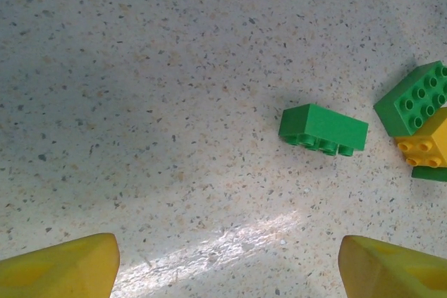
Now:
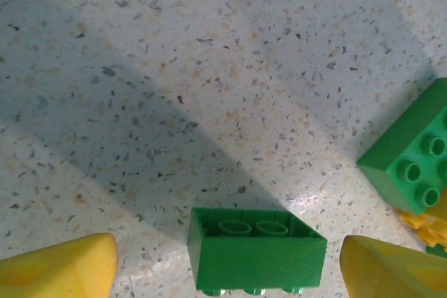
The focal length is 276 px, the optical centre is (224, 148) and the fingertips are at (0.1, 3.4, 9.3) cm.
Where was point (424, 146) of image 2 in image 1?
[414, 92]
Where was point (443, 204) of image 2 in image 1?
[425, 127]
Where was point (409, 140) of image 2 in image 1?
[406, 89]
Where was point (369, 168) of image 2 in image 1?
[382, 106]
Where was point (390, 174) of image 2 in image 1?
[396, 105]
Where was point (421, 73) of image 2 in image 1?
[409, 61]
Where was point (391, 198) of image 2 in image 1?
[392, 128]
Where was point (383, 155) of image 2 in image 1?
[390, 99]
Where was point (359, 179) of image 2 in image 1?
[374, 117]
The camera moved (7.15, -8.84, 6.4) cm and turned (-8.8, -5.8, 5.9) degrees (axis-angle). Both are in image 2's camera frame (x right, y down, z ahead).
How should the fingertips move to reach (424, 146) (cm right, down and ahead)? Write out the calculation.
Same point in image 1: (414, 92)
Lens distortion: small
Corrected for the turn = (414, 92) rotated by (8.8, 5.8, -5.9) degrees = (460, 15)
Parallax in y = 15 - 146 = -131 px
Pixels from centre = 15 - 148 = -133 px
Depth = (focal length · move down - pixels from centre · move ahead) / parallax = (276 · (-8.84) - (-133) · 6.4) / (-131) = (-2439.84 - (-851.2)) / (-131) = -1588.64 / (-131) = 12.1 cm
Right of the camera = (x - centre x) · depth / focal length = (424 - 224) · 12.1 / 276 = 8.8 cm
Down from the camera = (y - centre y) · depth / focal length = (146 - 148) · 12.1 / 276 = -0.1 cm
From the fingertips = (right, down, depth) - fingertips = (8.8, -0.1, 12.1) - (0.1, 3.4, 9.3) = (8.7, -3.5, 2.8) cm
Between the fingers? no
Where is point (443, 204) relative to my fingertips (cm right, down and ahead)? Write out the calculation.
Same point in image 1: (425, 127)
Lens distortion: small
Corrected for the turn = (425, 127) rotated by (8.8, 5.8, -5.9) degrees = (473, 55)
Parallax in y = 55 - 204 = -149 px
Pixels from centre = 55 - 148 = -93 px
Depth = (focal length · move down - pixels from centre · move ahead) / parallax = (276 · (-8.84) - (-93) · 6.4) / (-149) = (-2439.84 - (-595.2)) / (-149) = -1844.64 / (-149) = 12.4 cm
Right of the camera = (x - centre x) · depth / focal length = (443 - 224) · 12.4 / 276 = 9.8 cm
Down from the camera = (y - centre y) · depth / focal length = (204 - 148) · 12.4 / 276 = 2.5 cm
From the fingertips = (right, down, depth) - fingertips = (9.8, 2.5, 12.4) - (0.1, 3.4, 9.3) = (9.7, -0.9, 3.1) cm
Between the fingers? no
